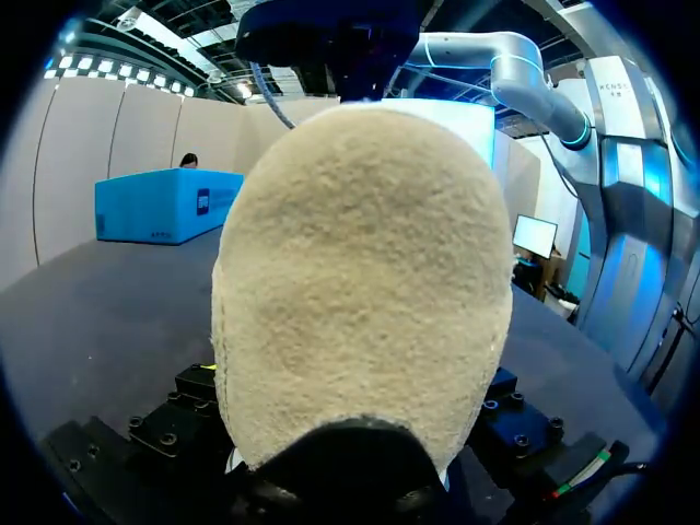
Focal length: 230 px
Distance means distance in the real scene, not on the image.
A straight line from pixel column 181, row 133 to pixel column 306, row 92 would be 372 centimetres long.
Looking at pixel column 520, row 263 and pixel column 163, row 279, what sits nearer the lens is pixel column 163, row 279.
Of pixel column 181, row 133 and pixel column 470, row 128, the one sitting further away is pixel column 181, row 133.
